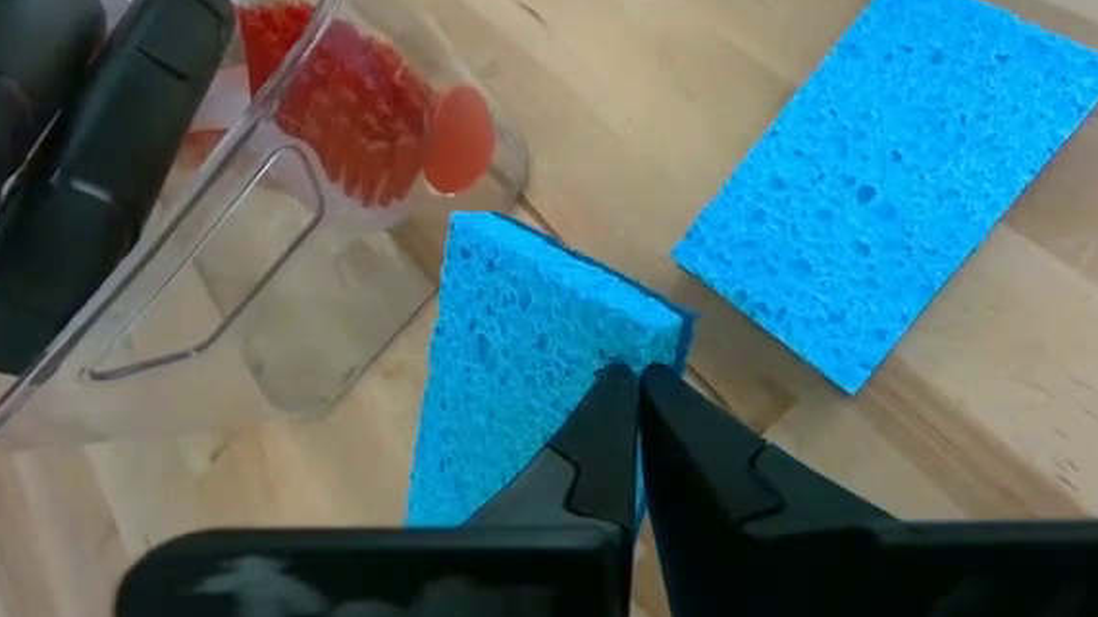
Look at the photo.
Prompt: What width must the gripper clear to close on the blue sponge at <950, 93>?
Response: about 61 millimeters

